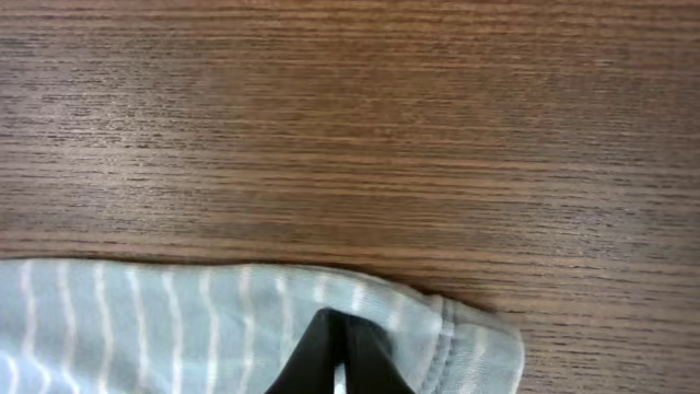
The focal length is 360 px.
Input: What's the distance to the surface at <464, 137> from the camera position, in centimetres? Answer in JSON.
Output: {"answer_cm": 9.5}
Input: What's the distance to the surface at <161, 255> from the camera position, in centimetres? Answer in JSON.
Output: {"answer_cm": 9.8}
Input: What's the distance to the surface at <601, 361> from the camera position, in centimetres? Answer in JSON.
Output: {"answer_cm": 9.9}
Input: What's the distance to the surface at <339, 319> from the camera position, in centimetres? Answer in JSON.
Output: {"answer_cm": 9.7}
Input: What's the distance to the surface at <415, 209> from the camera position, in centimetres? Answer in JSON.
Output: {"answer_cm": 9.6}
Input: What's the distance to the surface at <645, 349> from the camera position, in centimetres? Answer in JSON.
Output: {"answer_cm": 9.9}
